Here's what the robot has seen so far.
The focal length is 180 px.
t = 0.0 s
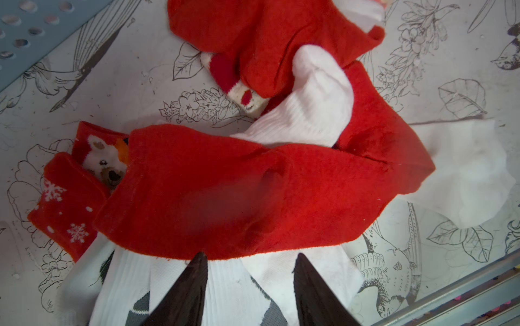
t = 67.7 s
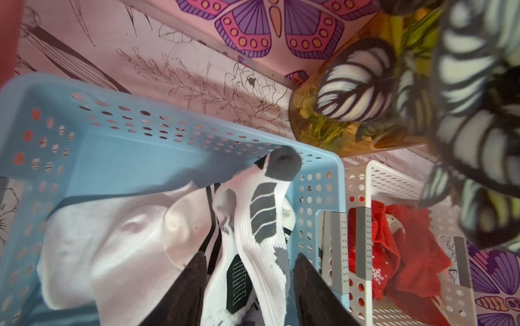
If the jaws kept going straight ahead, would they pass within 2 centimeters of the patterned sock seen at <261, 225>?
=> No
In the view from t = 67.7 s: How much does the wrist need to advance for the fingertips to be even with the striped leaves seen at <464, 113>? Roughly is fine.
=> About 2 centimeters
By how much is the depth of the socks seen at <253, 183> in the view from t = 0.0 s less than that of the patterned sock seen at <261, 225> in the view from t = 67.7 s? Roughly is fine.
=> 6 centimeters
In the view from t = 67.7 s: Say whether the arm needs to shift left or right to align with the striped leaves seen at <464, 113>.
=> Right
